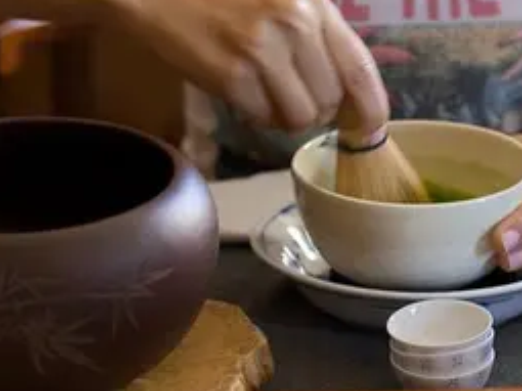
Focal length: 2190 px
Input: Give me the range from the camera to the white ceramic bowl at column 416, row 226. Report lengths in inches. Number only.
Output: 44.1
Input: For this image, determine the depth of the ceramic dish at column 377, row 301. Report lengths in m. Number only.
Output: 1.135
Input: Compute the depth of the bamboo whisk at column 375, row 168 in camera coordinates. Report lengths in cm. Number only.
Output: 116.3
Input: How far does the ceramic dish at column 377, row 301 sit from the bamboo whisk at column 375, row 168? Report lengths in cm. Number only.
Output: 7.5
